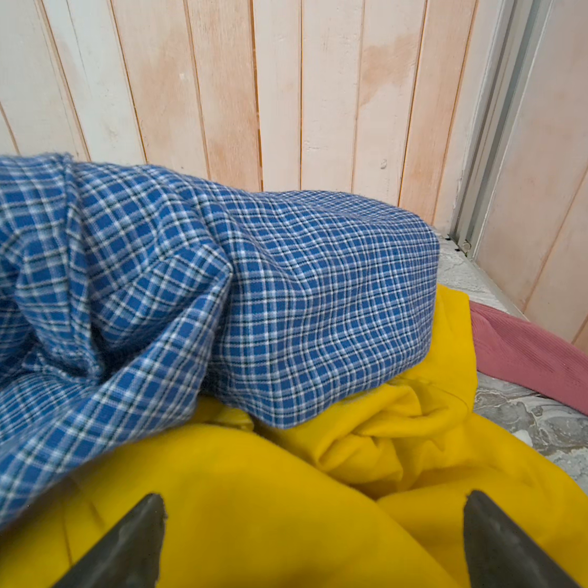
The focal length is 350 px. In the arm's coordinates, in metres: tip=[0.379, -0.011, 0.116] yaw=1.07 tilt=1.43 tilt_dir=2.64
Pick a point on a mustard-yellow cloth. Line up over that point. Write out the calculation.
Mustard-yellow cloth: pixel (268, 548)
Spot straight below the gripper: (308, 557)
Gap right in the picture ≈ -0.012 m
Gap up in the picture ≈ 0.001 m
Picture right, in the arm's axes = (cos(yaw), sin(yaw)) = (cos(1.07), sin(1.07)) = (0.480, 0.877)
Picture up, in the arm's axes = (-sin(yaw), cos(yaw)) = (-0.877, 0.480)
Move = gap right * picture right + gap up * picture up = -0.012 * (0.480, 0.877) + 0.001 * (-0.877, 0.480) = (-0.007, -0.010) m
New position = tip + move = (0.379, -0.011) + (-0.007, -0.010) = (0.372, -0.021) m
Distance to move = sqrt((-0.007)^2 + (-0.010)^2) = 0.012 m
Lined up already (within 0.02 m)? 0.012 < 0.02, so yes
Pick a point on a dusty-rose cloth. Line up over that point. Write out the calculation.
Dusty-rose cloth: pixel (552, 365)
Spot straight below the gripper: (308, 557)
Gap right in the picture ≈ 0.183 m
Gap up in the picture ≈ 0.143 m
Picture right, in the arm's axes = (cos(yaw), sin(yaw)) = (cos(1.07), sin(1.07)) = (0.480, 0.877)
Picture up, in the arm's axes = (-sin(yaw), cos(yaw)) = (-0.877, 0.480)
Move = gap right * picture right + gap up * picture up = 0.183 * (0.480, 0.877) + 0.143 * (-0.877, 0.480) = (-0.038, 0.229) m
New position = tip + move = (0.379, -0.011) + (-0.038, 0.229) = (0.341, 0.218) m
Distance to move = sqrt((-0.038)^2 + 0.229^2) = 0.232 m
Lined up already (within 0.02 m)? 0.232 >= 0.02, so no
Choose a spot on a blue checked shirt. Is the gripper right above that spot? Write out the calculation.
Blue checked shirt: pixel (138, 285)
Spot straight below the gripper: (308, 557)
Gap right in the picture ≈ -0.055 m
Gap up in the picture ≈ 0.051 m
Picture right, in the arm's axes = (cos(yaw), sin(yaw)) = (cos(1.07), sin(1.07)) = (0.480, 0.877)
Picture up, in the arm's axes = (-sin(yaw), cos(yaw)) = (-0.877, 0.480)
Move = gap right * picture right + gap up * picture up = -0.055 * (0.480, 0.877) + 0.051 * (-0.877, 0.480) = (-0.071, -0.024) m
New position = tip + move = (0.379, -0.011) + (-0.071, -0.024) = (0.308, -0.035) m
Distance to move = sqrt((-0.071)^2 + (-0.024)^2) = 0.075 m
Lined up (within 0.02 m)? 0.075 >= 0.02, so no
